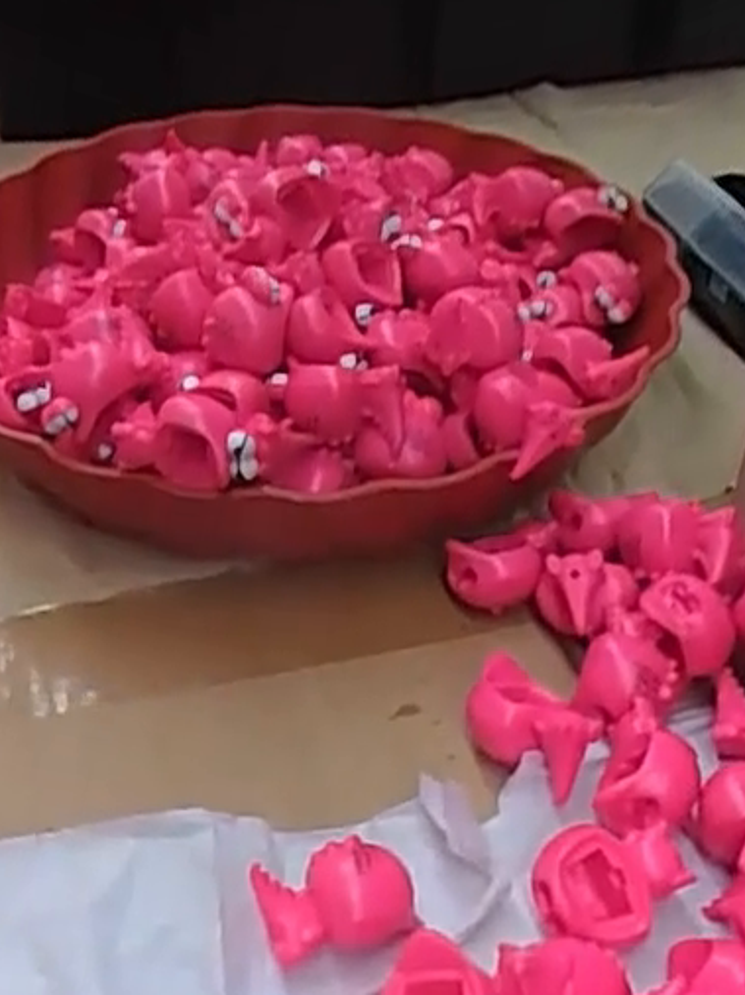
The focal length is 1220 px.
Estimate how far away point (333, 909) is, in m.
0.248
